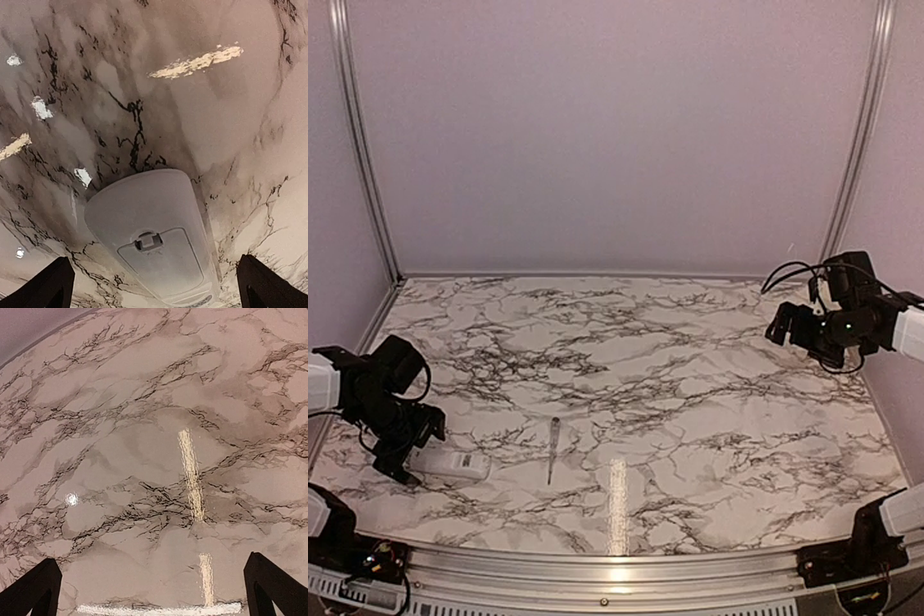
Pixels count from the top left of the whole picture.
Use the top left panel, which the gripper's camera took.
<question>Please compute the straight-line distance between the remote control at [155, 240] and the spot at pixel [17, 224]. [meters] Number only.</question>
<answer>0.071</answer>
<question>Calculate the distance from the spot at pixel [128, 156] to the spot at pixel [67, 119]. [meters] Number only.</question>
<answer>0.027</answer>
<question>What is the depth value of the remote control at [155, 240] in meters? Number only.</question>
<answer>0.076</answer>
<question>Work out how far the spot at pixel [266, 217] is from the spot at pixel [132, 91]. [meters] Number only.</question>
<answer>0.112</answer>
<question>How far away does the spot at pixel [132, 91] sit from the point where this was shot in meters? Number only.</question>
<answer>0.070</answer>
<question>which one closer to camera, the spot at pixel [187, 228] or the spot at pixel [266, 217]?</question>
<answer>spot at pixel [187, 228]</answer>
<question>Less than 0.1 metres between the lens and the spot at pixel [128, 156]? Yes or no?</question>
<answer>Yes</answer>
